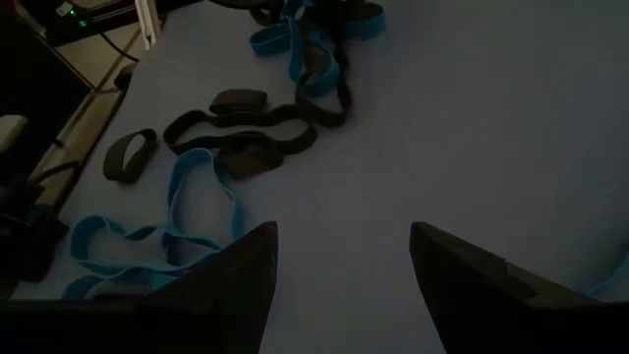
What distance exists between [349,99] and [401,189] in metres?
0.102

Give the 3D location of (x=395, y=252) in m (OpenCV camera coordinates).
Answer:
(0.047, 0.043, 0.189)

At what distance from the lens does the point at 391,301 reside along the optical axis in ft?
0.569

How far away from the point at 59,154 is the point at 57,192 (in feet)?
6.996

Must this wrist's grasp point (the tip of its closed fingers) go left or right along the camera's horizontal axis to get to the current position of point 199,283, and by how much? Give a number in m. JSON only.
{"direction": "left", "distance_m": 0.034}

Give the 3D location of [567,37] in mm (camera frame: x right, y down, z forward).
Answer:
(196, -110, 246)

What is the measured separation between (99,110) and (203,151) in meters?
2.346

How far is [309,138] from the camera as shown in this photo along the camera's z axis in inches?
10.05

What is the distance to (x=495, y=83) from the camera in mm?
240

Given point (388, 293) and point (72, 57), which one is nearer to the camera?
point (388, 293)

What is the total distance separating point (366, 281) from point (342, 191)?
0.065 meters

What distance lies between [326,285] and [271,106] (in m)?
0.178

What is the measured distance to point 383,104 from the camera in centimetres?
26.1

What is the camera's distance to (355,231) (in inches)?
8.02

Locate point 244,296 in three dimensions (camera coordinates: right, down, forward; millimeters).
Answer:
(-16, 26, 70)

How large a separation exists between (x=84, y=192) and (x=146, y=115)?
3.99 inches

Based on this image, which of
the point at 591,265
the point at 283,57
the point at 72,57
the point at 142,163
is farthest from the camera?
the point at 72,57

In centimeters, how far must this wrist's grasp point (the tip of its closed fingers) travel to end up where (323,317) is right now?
9.2

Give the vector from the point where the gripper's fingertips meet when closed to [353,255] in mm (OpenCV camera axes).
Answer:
(12, 28, 86)

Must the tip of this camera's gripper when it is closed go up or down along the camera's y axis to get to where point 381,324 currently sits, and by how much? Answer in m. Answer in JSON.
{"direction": "down", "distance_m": 0.059}

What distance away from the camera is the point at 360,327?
0.171 m

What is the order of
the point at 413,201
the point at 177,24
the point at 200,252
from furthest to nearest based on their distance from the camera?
the point at 177,24, the point at 200,252, the point at 413,201

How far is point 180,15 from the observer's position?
0.488 m

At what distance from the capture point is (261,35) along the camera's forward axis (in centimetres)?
36.5

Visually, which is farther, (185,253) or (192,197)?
(192,197)

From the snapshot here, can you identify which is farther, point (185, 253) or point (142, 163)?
point (142, 163)

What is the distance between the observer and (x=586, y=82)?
21.8 centimetres
